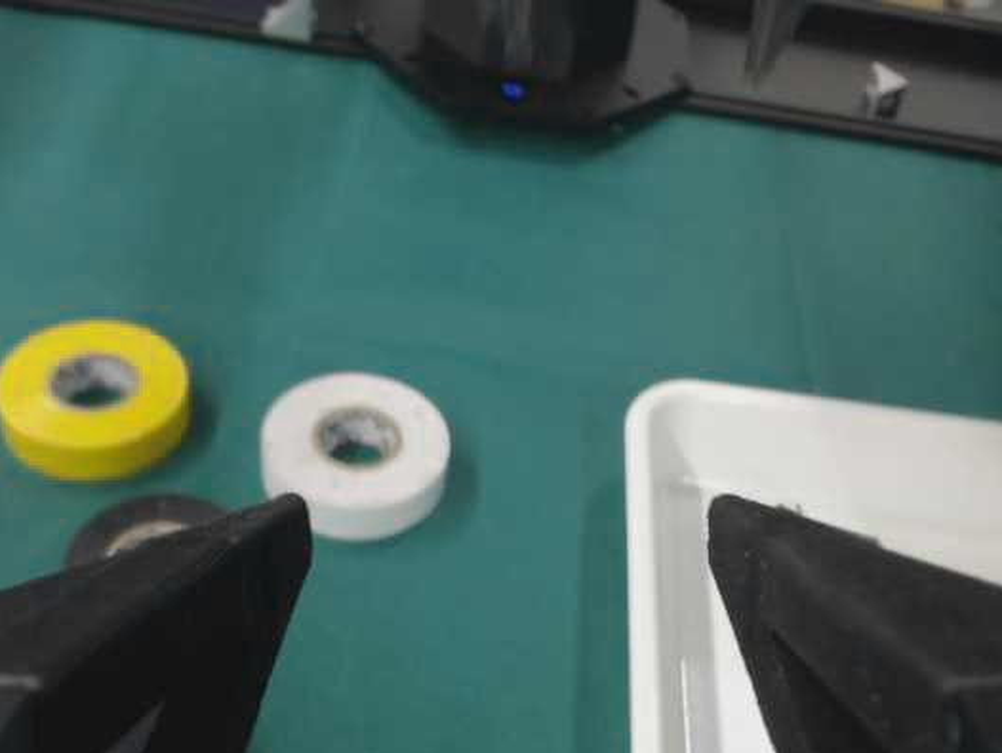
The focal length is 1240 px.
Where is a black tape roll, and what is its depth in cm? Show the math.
Location: (141, 519)
Endpoints: (70, 544), (202, 499)
Size in pixels = sqrt((202 - 70)**2 + (544 - 499)**2) = 139 px
Real size ~ 4.8 cm
Distance = focal length * real size / size in pixels = 1240 * 4.8 / 139 = 42.8 cm
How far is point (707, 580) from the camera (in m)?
0.49
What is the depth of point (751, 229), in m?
0.67
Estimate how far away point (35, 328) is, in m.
0.53
